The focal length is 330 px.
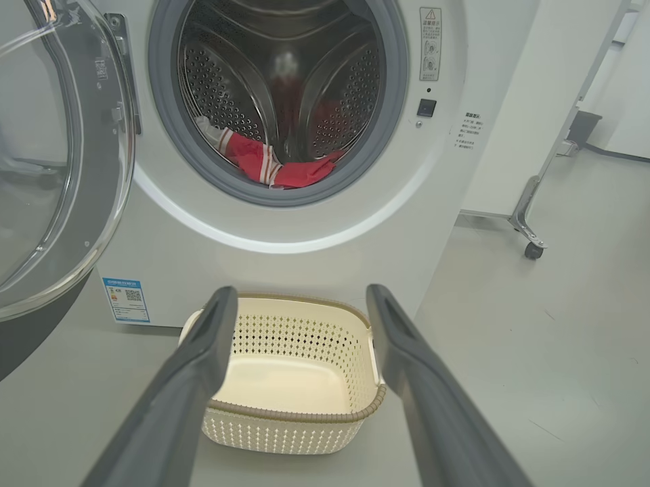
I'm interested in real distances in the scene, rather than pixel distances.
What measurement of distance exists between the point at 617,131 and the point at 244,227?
3.499 m

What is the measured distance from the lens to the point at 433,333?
0.764 meters

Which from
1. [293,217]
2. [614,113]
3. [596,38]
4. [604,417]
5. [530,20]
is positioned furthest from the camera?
[614,113]

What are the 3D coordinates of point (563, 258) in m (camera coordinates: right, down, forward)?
(0.838, 0.055, 1.216)

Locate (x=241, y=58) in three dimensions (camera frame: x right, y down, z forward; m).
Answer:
(-0.151, -0.337, 0.604)

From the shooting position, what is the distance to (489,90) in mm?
430

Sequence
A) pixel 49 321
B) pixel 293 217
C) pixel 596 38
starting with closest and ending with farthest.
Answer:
1. pixel 49 321
2. pixel 293 217
3. pixel 596 38

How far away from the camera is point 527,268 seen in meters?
1.112

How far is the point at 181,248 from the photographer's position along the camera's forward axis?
0.513 metres

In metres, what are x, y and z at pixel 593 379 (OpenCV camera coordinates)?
(0.581, 0.296, 0.730)

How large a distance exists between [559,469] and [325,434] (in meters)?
0.425

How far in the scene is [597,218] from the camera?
5.370ft

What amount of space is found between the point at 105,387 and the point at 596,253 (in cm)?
159.4

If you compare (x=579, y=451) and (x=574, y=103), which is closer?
(x=579, y=451)

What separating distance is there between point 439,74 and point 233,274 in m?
0.411

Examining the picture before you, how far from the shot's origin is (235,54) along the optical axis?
0.598 metres

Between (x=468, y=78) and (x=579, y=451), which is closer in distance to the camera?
(x=468, y=78)

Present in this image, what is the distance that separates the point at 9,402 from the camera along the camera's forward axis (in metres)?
0.448

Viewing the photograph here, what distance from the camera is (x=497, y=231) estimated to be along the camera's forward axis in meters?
1.318

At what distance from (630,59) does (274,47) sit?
3.347 metres

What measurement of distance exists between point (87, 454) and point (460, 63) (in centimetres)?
71.4

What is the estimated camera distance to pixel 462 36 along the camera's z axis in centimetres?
40.1
